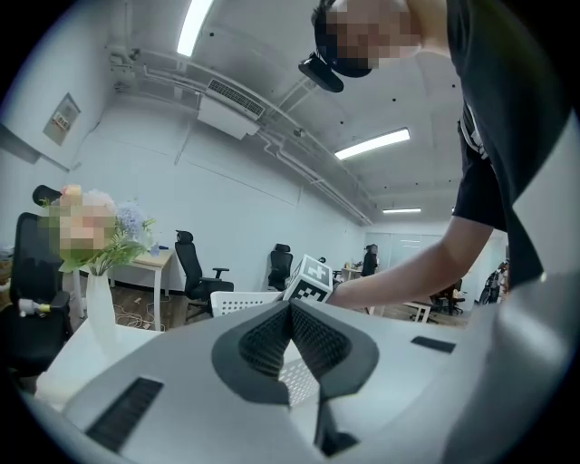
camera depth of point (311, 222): 3.59 m
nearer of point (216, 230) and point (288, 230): point (216, 230)
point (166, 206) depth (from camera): 1.65 m
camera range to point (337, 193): 3.34 m
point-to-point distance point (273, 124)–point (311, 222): 2.43 m
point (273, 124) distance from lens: 2.17 m
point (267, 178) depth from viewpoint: 2.76 m
